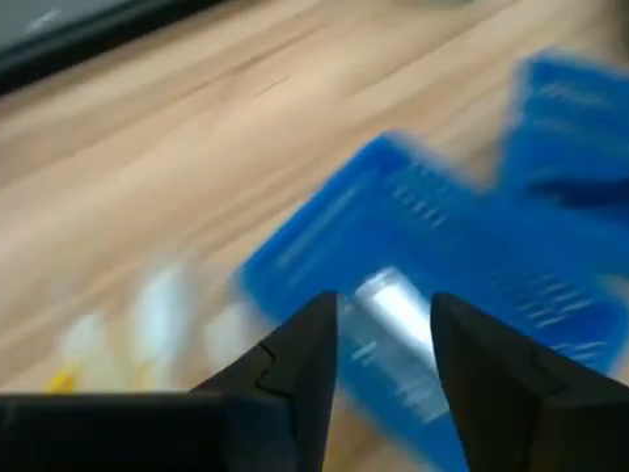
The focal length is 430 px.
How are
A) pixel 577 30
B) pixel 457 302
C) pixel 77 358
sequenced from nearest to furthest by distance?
1. pixel 457 302
2. pixel 77 358
3. pixel 577 30

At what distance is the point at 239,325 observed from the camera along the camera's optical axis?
0.787 ft

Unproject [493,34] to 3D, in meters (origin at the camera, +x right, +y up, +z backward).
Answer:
(0.146, 0.164, -0.335)

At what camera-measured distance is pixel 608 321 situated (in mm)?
189

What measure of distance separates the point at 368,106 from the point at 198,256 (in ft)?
0.516

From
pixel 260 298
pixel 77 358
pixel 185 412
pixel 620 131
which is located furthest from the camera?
pixel 620 131

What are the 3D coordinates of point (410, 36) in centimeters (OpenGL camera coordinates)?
(7.7, 15.9, -33.3)

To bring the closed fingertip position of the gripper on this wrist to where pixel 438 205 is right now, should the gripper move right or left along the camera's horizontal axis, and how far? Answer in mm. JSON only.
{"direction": "right", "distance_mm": 48}

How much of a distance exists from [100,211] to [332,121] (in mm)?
160

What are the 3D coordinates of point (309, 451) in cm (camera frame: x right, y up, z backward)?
(-0.1, -3.7, -7.2)

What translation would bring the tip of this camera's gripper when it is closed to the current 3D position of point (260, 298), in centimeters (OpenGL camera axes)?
(-4.2, -0.7, -8.1)

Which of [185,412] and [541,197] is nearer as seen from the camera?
[185,412]

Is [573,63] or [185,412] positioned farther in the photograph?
[573,63]

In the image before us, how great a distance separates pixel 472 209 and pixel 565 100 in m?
0.122

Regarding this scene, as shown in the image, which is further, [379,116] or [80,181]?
[379,116]

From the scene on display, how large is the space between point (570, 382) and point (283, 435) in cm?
4.2

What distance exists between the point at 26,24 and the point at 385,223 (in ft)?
1.002

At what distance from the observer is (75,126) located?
0.294 m

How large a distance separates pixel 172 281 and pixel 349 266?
10.2cm

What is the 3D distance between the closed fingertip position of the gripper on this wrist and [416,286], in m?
0.141

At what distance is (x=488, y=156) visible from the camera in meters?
0.287

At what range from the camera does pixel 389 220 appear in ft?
0.839

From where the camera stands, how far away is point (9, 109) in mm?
299

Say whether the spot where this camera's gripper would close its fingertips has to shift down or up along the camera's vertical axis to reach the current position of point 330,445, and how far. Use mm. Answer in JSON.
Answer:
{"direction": "down", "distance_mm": 87}

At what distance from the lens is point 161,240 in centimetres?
26.1

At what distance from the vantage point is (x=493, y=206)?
206 millimetres

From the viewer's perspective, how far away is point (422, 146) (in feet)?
0.951
